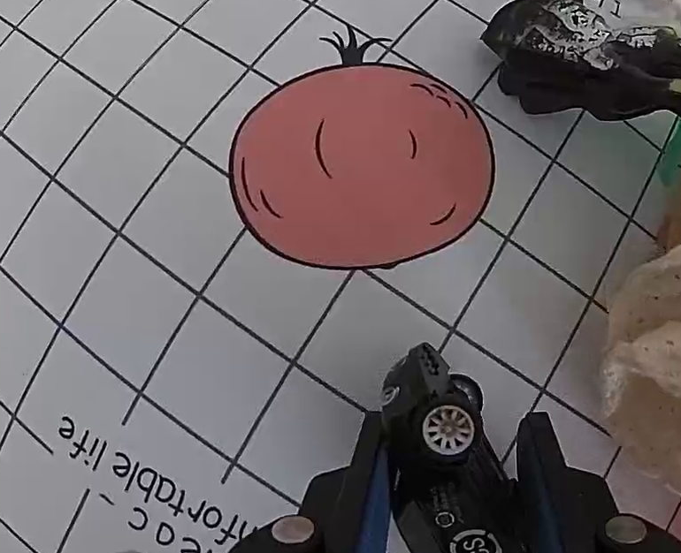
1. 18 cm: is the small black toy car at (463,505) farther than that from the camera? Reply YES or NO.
NO
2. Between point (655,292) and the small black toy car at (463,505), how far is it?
6.2 cm
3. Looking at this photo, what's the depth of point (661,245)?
14.0 cm
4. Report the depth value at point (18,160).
14.0 cm
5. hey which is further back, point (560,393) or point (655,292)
Point (560,393)
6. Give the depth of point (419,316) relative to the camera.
13.6 cm
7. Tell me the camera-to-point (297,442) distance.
12.9 cm
